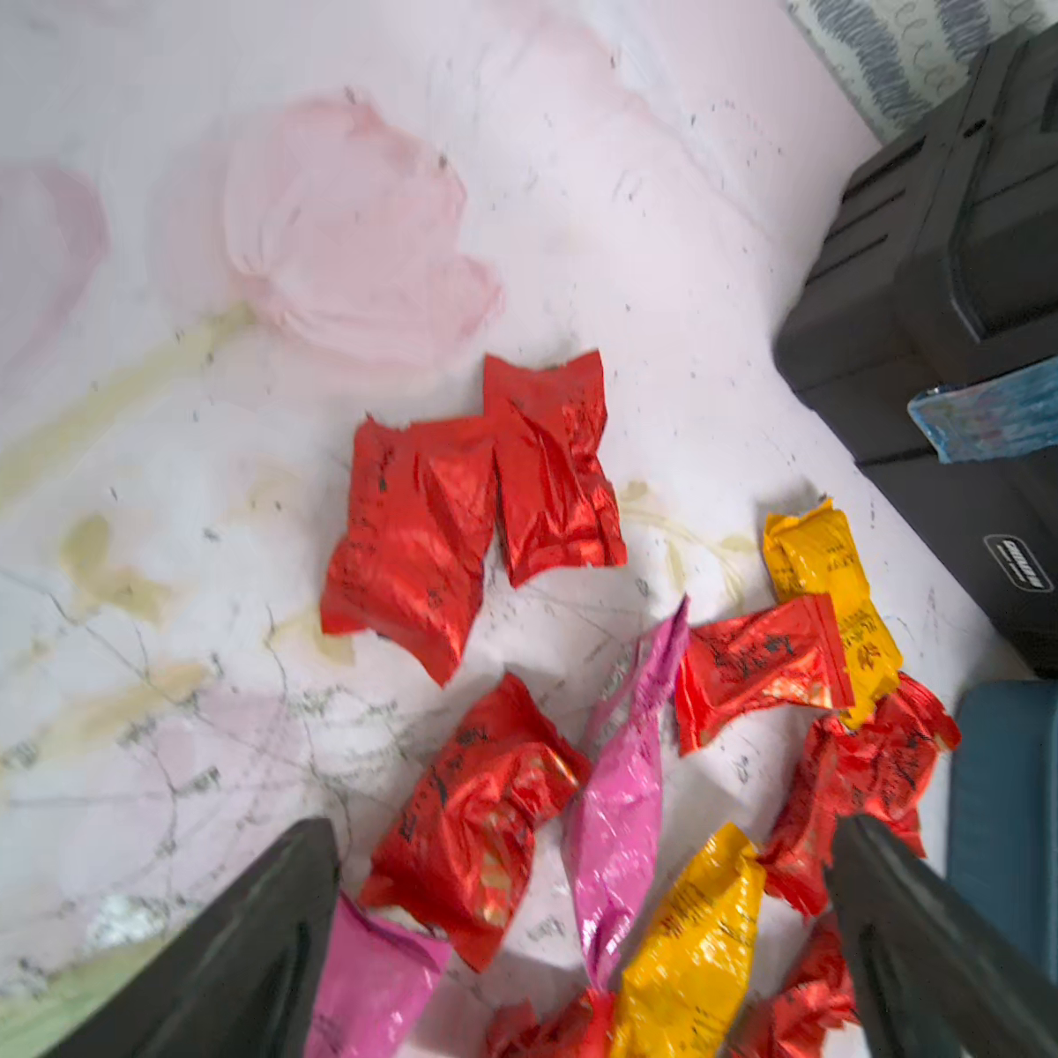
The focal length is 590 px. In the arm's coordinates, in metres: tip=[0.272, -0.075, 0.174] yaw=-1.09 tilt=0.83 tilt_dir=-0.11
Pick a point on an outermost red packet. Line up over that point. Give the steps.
Outermost red packet: at (450, 861)
Going straight down, the gripper lands at: (372, 729)
Error right in the image ≈ 0.020 m
Error up in the image ≈ -0.037 m
Image right, in the arm's axes = (cos(yaw), sin(yaw)) = (cos(-1.09), sin(-1.09)) = (0.462, -0.887)
Image up, in the arm's axes = (-sin(yaw), cos(yaw)) = (0.887, 0.462)
Move = error right * image right + error up * image up = 0.020 * (0.462, -0.887) + (-0.037) * (0.887, 0.462) = (-0.024, -0.035) m
Goal = tip + move = (0.272, -0.075) + (-0.024, -0.035) = (0.248, -0.110) m
Length of the move = sqrt((-0.024)^2 + (-0.035)^2) = 0.042 m
Lined up to begin with (within 0.02 m)? 0.042 >= 0.02, so no
